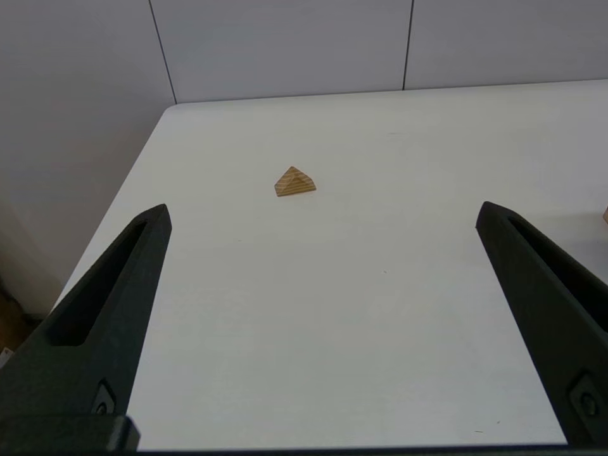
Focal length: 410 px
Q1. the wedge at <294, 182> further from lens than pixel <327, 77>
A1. no

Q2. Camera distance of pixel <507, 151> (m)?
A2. around 0.554 meters

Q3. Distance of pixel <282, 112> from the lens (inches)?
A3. around 26.5 inches

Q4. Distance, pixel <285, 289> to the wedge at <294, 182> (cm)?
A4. around 15.8 centimeters

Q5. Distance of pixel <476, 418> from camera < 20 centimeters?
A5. no

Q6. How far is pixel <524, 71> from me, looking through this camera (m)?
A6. around 0.700 meters

